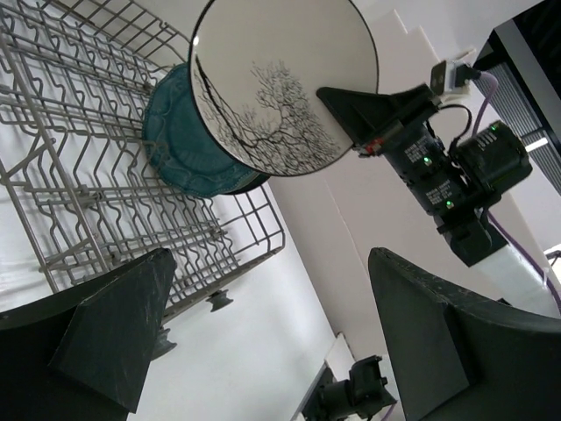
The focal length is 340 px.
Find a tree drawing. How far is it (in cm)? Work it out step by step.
Location: (279, 138)
Edges: (218, 140), (303, 87)
Size in the image = sqrt((303 - 218)**2 + (140 - 87)**2) = 100 px
Real size ~ 11.3 cm
Depth = focal length * real size / size in the image = 340 * 11.3 / 100 = 38.4 cm
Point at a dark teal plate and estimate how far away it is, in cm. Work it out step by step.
Location: (186, 157)
Edges: (154, 91), (220, 193)
Size in the image = sqrt((220 - 154)**2 + (193 - 91)**2) = 121 px
Real size ~ 18.8 cm
Depth = focal length * real size / size in the image = 340 * 18.8 / 121 = 52.8 cm
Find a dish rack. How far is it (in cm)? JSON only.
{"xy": [82, 61], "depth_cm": 48.2}
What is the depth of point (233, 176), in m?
0.50
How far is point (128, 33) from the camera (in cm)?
59.0
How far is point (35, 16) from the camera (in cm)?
44.3
